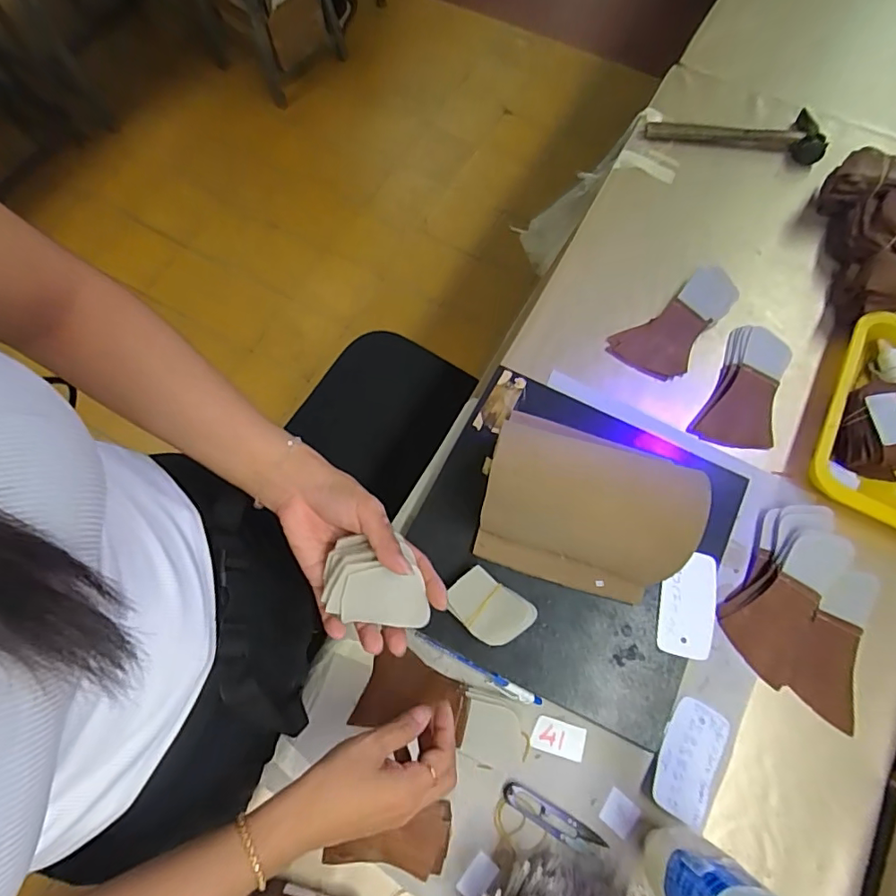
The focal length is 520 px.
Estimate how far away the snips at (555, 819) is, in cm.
48.2
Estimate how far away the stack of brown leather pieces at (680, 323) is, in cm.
65.6
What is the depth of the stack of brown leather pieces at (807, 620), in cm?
53.6
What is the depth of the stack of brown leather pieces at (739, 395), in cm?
62.3
